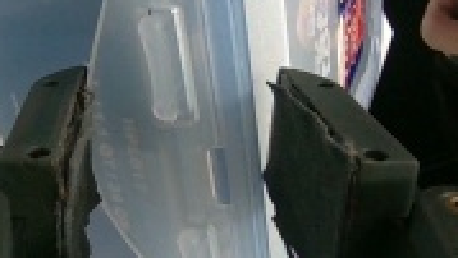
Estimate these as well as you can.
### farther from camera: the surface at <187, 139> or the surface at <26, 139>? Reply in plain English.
the surface at <187, 139>

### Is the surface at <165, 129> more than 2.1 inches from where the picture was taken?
Yes

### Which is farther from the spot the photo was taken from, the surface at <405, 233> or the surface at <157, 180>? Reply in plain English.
The surface at <157, 180>, by depth.

